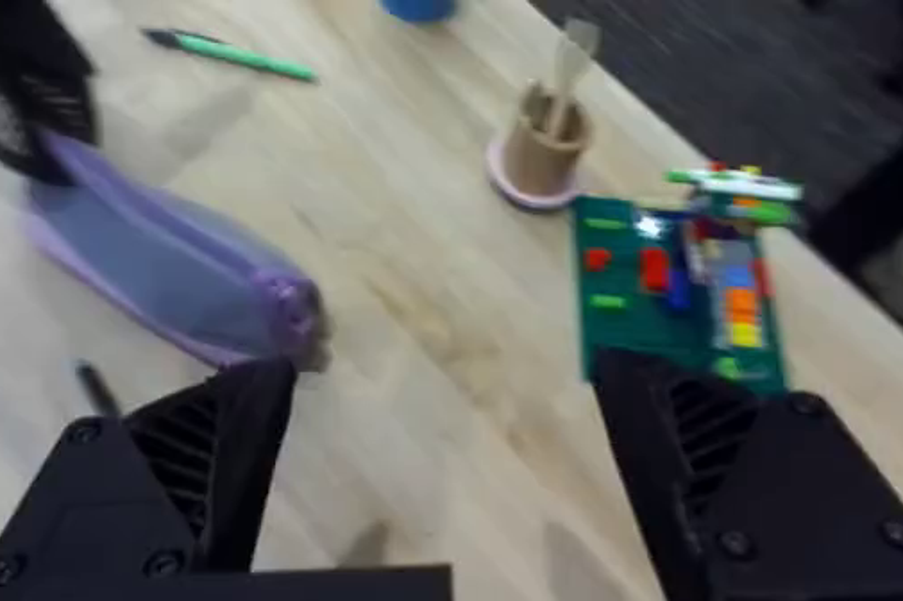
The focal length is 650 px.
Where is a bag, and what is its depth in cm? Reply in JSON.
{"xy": [176, 260], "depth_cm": 38.2}
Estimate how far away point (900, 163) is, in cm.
126.4
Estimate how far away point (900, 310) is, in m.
1.52
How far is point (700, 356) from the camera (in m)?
0.49
